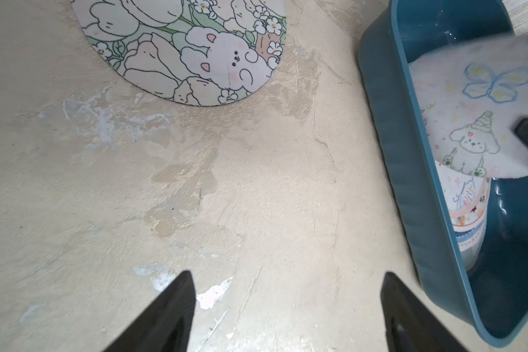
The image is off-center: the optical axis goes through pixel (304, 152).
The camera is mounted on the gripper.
Relative to the camera, where is the blue butterfly? Axes are x right, y down, z forward; units are m. (0.197, -0.061, 0.242)
